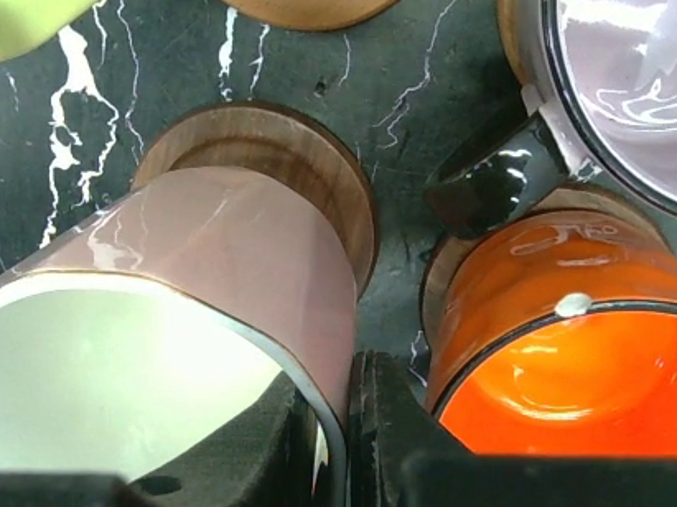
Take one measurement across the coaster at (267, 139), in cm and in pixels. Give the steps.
Real size: about 7.6 cm
Edge pixels: (168, 129), (376, 226)
Size in pixels = sqrt((376 - 168)^2 + (226 - 129)^2) = 230 px
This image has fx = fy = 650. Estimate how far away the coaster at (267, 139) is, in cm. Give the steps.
Distance from the camera = focal length * real size / size in pixels = 650 * 7.6 / 230 = 21.5 cm
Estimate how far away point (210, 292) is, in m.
0.106
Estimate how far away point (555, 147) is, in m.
0.130
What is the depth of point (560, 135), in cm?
12.8
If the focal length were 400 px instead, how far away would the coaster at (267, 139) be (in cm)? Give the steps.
Distance from the camera = focal length * real size / size in pixels = 400 * 7.6 / 230 = 13.2 cm
